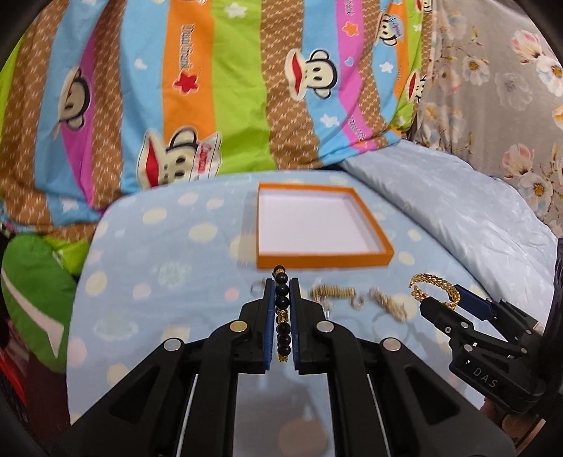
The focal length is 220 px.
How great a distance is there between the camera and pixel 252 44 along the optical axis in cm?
44.6

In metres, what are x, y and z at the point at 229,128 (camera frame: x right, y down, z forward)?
(-0.127, -0.244, 0.482)

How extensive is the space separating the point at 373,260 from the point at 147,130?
517 millimetres

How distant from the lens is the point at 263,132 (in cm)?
52.7

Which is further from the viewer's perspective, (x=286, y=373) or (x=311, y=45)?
(x=311, y=45)

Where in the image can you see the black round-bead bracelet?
[282, 316]

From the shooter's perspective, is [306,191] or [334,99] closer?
[306,191]

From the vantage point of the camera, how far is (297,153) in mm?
562

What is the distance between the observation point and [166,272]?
0.268m

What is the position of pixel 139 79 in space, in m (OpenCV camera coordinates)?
(-0.326, -0.343, 0.329)

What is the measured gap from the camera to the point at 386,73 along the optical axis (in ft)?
2.148

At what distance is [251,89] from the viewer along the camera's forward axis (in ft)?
1.604

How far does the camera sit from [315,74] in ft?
1.829

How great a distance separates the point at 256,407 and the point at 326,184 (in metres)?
0.482

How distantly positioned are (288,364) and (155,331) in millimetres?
154

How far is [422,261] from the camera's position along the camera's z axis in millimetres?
326

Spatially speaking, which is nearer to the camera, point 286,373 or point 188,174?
point 286,373

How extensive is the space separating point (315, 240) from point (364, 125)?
552mm
